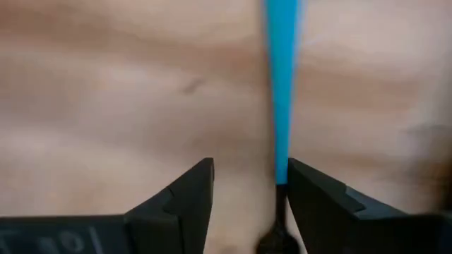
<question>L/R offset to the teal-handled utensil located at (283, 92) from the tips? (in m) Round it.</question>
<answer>Right: 0.01 m</answer>
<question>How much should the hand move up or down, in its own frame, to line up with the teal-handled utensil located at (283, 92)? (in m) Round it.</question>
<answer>Up: 0.04 m</answer>
